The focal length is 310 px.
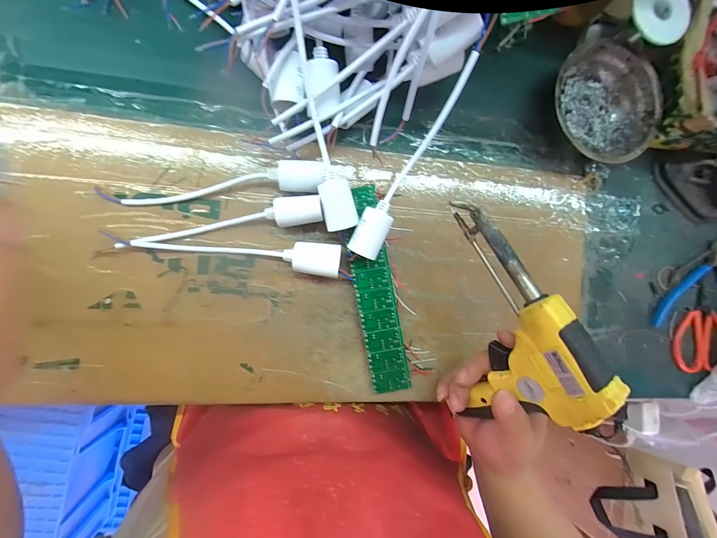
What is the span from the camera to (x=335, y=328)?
0.321m

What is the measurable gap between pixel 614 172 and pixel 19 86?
617mm

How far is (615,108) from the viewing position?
0.366 m

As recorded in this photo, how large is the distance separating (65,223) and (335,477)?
313mm

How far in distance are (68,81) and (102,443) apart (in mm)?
663

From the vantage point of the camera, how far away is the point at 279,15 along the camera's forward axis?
23.3 centimetres

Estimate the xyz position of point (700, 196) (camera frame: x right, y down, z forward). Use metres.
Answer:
(0.415, -0.088, 0.380)

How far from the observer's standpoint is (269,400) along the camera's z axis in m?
0.311

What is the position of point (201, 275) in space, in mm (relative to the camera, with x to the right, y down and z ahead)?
(-149, 7, 298)

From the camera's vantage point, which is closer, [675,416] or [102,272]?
[102,272]

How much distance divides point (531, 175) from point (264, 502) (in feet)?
1.302

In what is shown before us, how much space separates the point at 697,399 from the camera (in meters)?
0.382

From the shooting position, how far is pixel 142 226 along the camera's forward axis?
0.952ft

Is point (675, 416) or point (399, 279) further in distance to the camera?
point (675, 416)

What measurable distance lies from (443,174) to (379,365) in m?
0.213

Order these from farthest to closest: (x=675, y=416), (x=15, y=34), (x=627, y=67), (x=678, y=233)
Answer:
(x=675, y=416) > (x=678, y=233) > (x=627, y=67) > (x=15, y=34)

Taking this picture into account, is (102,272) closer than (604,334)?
Yes

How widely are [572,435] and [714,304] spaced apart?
1.931 feet

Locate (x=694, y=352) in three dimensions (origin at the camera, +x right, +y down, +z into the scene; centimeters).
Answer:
(41.2, 10.2, 38.3)

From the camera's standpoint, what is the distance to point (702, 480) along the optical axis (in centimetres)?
63.4

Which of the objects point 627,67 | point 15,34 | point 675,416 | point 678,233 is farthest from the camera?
point 675,416

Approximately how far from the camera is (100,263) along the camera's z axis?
283 mm

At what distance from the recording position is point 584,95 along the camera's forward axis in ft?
1.114
